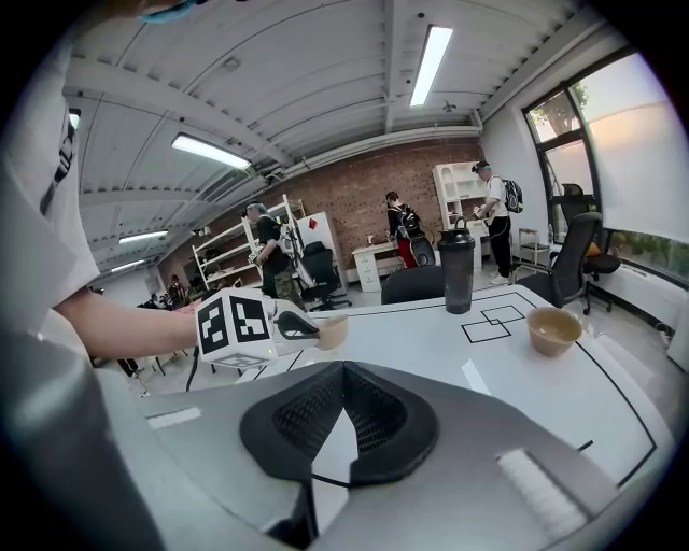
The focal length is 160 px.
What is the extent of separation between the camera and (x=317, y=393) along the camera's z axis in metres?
0.075

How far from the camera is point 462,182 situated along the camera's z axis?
236.6 centimetres

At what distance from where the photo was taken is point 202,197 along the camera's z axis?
8.297 feet

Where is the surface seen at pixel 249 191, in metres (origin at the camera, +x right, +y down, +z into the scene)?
(-2.082, -1.903, 3.017)

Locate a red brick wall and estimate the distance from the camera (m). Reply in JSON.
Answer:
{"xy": [350, 189], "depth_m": 3.009}

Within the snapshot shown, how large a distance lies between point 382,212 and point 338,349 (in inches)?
122.62

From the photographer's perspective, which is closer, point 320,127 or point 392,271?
point 320,127

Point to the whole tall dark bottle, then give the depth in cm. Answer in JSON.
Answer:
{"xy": [455, 271], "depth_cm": 34.4}

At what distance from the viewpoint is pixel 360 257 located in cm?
281.5

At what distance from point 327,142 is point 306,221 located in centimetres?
169.8

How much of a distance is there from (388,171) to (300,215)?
1979mm

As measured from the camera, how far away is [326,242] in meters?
2.726

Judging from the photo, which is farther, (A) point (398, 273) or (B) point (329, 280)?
(B) point (329, 280)

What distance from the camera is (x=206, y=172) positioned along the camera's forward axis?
2.041 metres

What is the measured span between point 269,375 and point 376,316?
342 mm

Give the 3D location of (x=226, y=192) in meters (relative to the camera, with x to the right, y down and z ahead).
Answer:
(-2.362, -1.723, 2.622)

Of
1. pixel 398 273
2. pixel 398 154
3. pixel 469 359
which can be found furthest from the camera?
pixel 398 154

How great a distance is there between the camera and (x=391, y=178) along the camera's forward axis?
2810 mm

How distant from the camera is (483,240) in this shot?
2469mm
